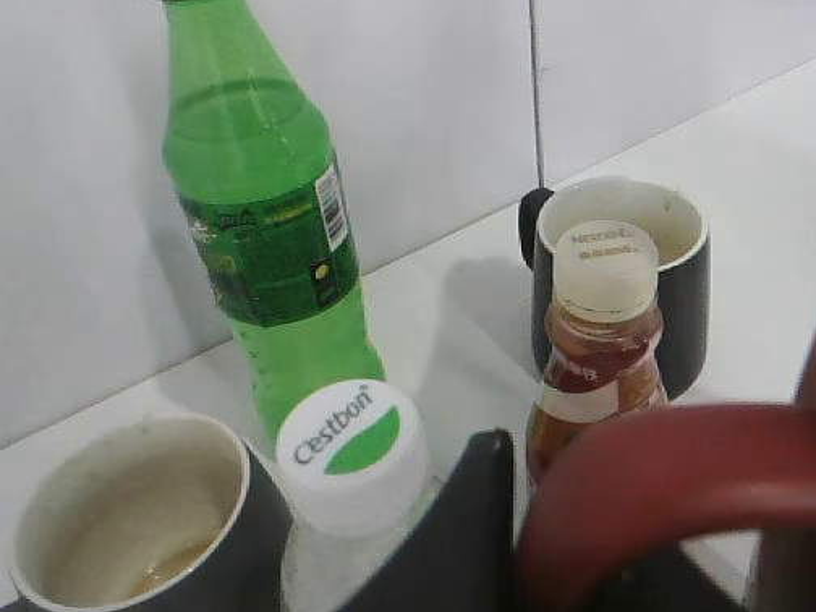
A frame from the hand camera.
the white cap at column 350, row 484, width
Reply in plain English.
The white cap at column 350, row 484 has a width of 3.1 cm.
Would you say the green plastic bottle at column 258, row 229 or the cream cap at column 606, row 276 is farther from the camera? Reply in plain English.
For the green plastic bottle at column 258, row 229 versus the cream cap at column 606, row 276, the deeper object is the green plastic bottle.
